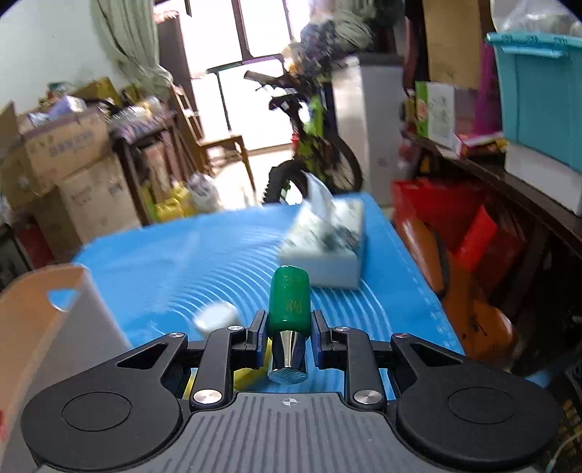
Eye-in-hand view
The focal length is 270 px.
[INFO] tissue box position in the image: [327, 247]
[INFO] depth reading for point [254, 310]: 29.4 centimetres
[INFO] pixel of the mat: [182, 269]
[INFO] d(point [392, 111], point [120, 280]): 125.5 centimetres
